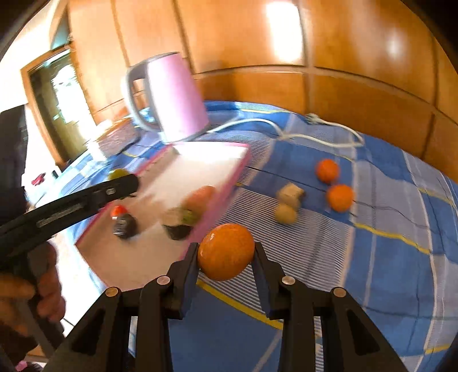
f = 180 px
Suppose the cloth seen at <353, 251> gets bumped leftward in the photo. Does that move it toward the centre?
yes
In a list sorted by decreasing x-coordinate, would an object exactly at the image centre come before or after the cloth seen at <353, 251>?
after
